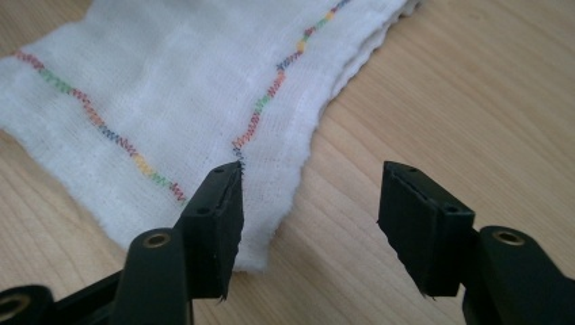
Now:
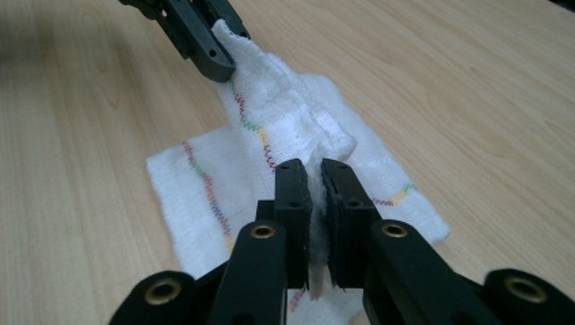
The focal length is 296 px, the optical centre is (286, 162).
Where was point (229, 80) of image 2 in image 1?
moved
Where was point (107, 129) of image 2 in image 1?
out of view
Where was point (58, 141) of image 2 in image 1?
out of view
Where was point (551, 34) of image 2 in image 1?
out of view
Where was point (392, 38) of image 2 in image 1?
out of view
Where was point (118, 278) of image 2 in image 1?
out of view
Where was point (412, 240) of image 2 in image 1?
on the gripper
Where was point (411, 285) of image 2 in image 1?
on the gripper
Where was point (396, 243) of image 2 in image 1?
on the gripper
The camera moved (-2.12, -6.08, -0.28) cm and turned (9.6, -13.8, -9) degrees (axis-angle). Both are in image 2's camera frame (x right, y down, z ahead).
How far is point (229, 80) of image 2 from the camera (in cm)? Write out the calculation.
In image 1: it moved, so can't triangulate
Depth by eye ≈ 13.9 cm
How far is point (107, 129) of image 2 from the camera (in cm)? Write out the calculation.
In image 1: out of view, so can't triangulate
Depth by eye ≈ 21.9 cm
